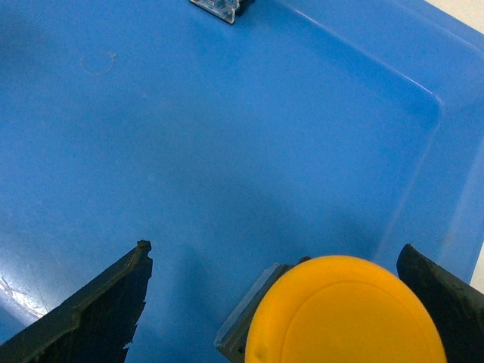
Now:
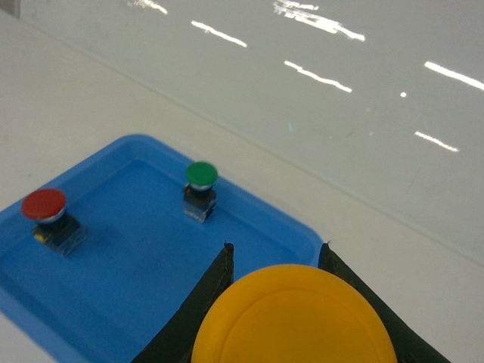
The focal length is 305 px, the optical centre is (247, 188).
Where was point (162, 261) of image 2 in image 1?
[141, 97]
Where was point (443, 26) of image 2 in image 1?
out of view
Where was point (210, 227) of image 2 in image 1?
[248, 36]
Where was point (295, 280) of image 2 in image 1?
moved
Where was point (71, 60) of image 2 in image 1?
out of view
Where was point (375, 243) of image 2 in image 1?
out of view
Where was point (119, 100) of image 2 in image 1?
out of view
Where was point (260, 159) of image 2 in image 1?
out of view
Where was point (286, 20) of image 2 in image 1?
out of view
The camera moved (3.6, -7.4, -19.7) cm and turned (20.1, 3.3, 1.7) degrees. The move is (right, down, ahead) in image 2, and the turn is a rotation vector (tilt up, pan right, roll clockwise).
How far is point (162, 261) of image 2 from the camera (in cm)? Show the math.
Same point in image 1: (141, 97)
Lens distortion: small
Corrected for the turn = (141, 97) rotated by (-20.1, -3.3, -1.7) degrees = (124, 209)
Parallax in y = 209 - 261 = -52 px
Pixels from centre = 209 - 188 = 21 px
Depth = (focal length · move down - pixels from centre · move ahead) / parallax = (305 · (-7.4) - 21 · (-19.7)) / (-52) = (-2257 - (-413.7)) / (-52) = -1843.3 / (-52) = 35.4 cm
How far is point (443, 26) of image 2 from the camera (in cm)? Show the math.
Same point in image 1: out of view, so can't triangulate
Depth ≈ 38.7 cm
